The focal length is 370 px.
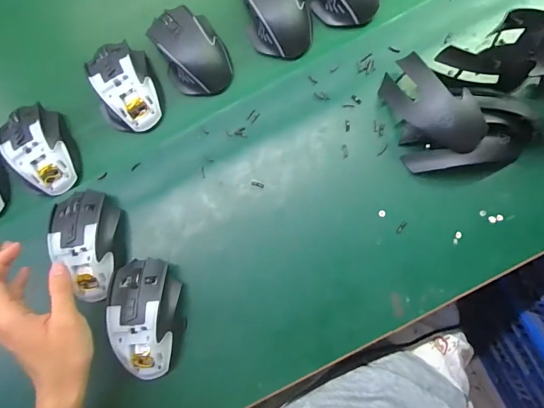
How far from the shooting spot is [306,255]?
0.393 meters

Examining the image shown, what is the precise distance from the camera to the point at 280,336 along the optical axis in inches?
14.98

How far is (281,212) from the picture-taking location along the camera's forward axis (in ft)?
1.309

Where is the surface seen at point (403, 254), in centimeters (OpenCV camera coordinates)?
(13.5, 5.2, 37.6)

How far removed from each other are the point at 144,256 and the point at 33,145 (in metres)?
0.173

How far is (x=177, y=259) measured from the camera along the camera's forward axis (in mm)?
395

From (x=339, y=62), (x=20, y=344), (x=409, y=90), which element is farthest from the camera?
(x=339, y=62)

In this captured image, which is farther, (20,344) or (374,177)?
(374,177)

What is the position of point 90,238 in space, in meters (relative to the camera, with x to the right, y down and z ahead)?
(-0.184, 0.035, 0.370)

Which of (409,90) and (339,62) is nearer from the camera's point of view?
(409,90)

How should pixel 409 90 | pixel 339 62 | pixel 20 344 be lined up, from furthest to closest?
1. pixel 339 62
2. pixel 409 90
3. pixel 20 344

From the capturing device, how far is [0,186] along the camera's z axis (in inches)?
16.48

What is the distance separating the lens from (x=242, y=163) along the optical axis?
404mm

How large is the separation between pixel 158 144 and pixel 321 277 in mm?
239

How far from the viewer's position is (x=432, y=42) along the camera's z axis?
40.6 cm

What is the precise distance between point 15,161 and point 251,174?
0.260 m

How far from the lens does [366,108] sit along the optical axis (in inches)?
15.86

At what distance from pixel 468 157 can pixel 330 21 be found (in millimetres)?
223

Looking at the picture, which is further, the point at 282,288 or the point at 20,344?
the point at 282,288

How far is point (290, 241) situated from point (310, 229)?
0.081 ft

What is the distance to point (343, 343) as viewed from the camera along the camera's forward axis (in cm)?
36.3

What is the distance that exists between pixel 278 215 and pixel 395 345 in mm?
246

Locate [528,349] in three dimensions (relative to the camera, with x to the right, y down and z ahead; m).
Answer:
(0.519, 0.295, 0.739)
